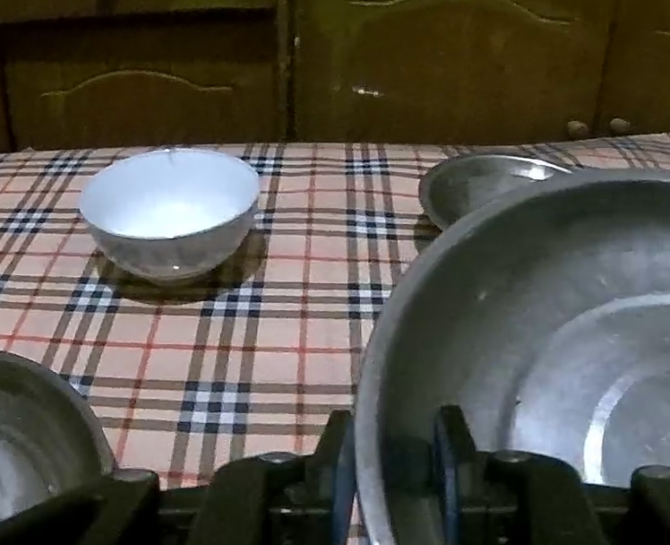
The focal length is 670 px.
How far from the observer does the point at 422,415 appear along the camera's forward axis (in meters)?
0.170

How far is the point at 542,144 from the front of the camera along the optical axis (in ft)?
2.581

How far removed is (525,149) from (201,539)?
0.708 metres

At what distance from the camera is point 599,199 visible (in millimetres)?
207

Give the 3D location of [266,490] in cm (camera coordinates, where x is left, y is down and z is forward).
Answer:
(1.1, 3.3, 9.8)

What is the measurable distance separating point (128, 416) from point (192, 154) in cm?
21.7

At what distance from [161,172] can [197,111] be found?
12.61 inches

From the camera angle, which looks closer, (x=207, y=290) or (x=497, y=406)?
(x=497, y=406)

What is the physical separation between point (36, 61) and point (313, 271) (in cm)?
52.2

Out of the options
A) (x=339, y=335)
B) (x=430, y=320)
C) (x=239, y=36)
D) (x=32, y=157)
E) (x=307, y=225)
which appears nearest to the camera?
(x=430, y=320)

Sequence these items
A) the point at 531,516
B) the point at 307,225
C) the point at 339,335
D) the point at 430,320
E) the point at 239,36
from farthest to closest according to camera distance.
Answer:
the point at 239,36, the point at 307,225, the point at 339,335, the point at 430,320, the point at 531,516

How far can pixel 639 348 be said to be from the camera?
0.195m

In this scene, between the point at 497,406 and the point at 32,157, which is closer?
the point at 497,406

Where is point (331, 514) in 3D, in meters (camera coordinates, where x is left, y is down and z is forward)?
(0.001, 0.037, 0.099)

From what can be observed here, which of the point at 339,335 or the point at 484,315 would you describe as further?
the point at 339,335

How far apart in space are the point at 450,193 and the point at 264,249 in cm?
15.1

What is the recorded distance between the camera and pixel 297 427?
1.206 feet

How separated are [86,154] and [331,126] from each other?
0.298m

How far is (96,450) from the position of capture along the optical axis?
32.0cm

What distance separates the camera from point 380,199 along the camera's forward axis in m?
0.571

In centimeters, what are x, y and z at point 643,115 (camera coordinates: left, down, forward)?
(-38.4, -20.0, 76.1)

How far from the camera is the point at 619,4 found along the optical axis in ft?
2.258

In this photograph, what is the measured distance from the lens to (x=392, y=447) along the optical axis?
0.153m
